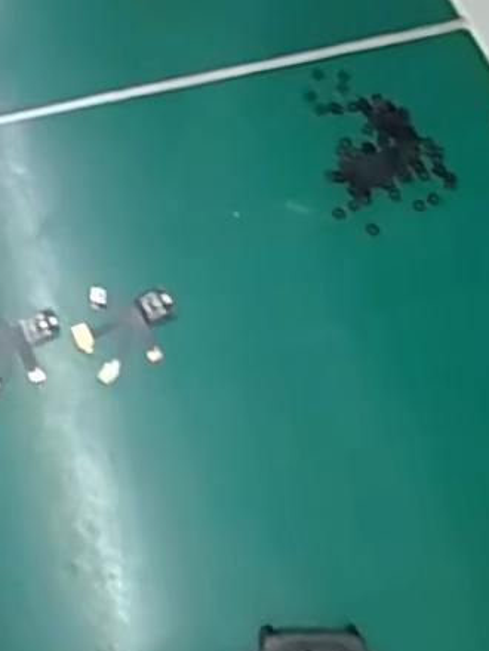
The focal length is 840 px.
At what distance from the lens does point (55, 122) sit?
321 millimetres

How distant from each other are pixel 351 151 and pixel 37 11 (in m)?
0.17

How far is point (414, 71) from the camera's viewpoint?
35.1 cm

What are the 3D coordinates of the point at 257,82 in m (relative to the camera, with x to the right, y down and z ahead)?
(0.005, -0.100, 0.337)

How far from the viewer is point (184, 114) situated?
32.5 cm

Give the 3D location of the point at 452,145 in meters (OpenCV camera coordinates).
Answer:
(0.082, -0.072, 0.334)

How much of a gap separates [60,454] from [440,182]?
0.578 ft

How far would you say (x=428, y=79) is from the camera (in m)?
0.35

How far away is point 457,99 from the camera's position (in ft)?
1.13

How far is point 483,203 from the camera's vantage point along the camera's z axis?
12.94 inches

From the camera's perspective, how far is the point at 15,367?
273 millimetres

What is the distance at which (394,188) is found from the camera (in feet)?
1.06

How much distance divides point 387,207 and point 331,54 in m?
0.08

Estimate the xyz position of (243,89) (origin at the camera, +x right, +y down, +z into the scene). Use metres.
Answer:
(-0.001, -0.097, 0.335)

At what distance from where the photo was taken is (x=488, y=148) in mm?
337
